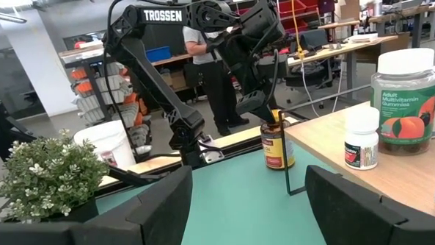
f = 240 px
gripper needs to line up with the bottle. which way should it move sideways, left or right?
right

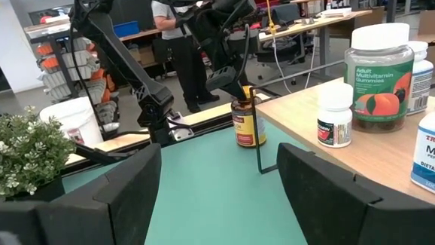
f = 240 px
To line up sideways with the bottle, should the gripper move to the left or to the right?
right

